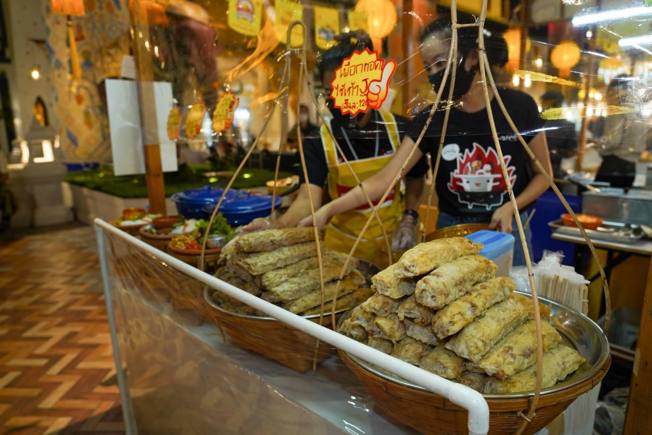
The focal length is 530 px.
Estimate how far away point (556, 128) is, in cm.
111.0
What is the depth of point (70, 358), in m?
3.102
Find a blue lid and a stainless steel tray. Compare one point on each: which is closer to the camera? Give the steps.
Blue lid: pixel (247, 203), depth ≈ 218.8 cm
Stainless steel tray: pixel (571, 336), depth ≈ 116.4 cm
Depths: 116.4 < 218.8
Closer: stainless steel tray
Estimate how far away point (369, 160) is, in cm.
204.6
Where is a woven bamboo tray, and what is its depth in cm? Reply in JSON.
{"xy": [271, 336], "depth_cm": 124.3}
